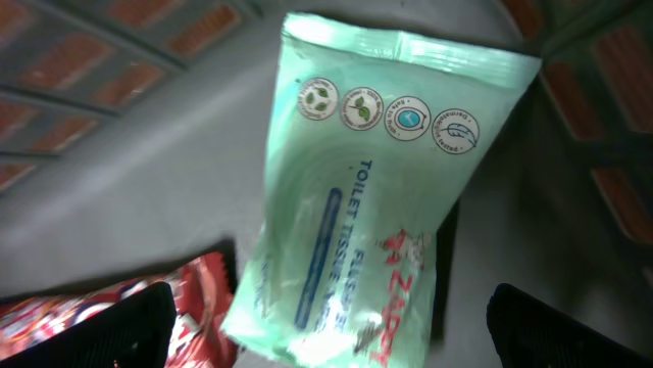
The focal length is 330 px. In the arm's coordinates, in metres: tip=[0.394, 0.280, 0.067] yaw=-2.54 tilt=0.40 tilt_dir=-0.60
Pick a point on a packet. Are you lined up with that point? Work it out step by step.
Packet: pixel (395, 100)
Spot straight below the gripper: (333, 281)
Offset right in the picture ~ 0.018 m
Offset up in the picture ~ 0.060 m
Picture right, in the arm's axes = (cos(yaw), sin(yaw)) = (cos(-2.54), sin(-2.54)) = (-0.824, -0.566)
Picture up, in the arm's axes = (-sin(yaw), cos(yaw)) = (0.566, -0.824)
Move = offset right * picture right + offset up * picture up = 0.018 * (-0.824, -0.566) + 0.060 * (0.566, -0.824) = (0.019, -0.060) m
New position = tip + move = (0.394, 0.280) + (0.019, -0.060) = (0.413, 0.220) m
Length of the move = sqrt(0.019**2 + (-0.060)**2) = 0.063 m
Lined up (within 0.02 m)? 0.063 >= 0.02, so no
